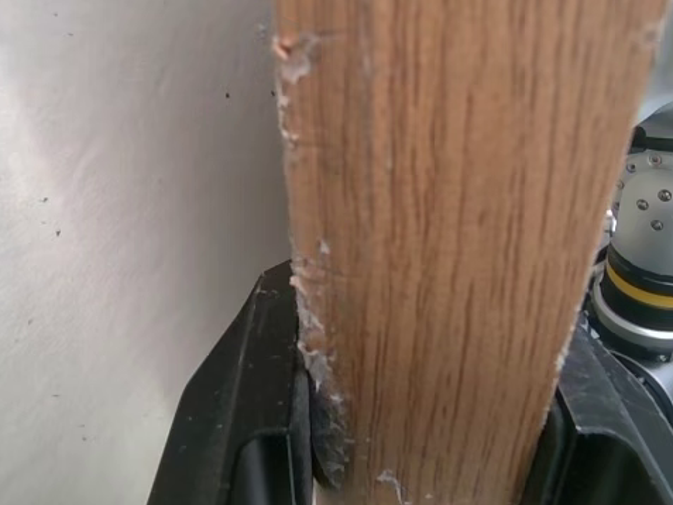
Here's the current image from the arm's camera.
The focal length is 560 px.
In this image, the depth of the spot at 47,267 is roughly 106 millimetres.
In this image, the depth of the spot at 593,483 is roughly 61 millimetres.
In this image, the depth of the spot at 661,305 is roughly 265 millimetres.
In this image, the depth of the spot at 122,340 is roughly 121 millimetres.
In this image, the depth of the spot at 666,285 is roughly 260 millimetres.
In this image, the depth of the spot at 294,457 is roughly 62 millimetres.
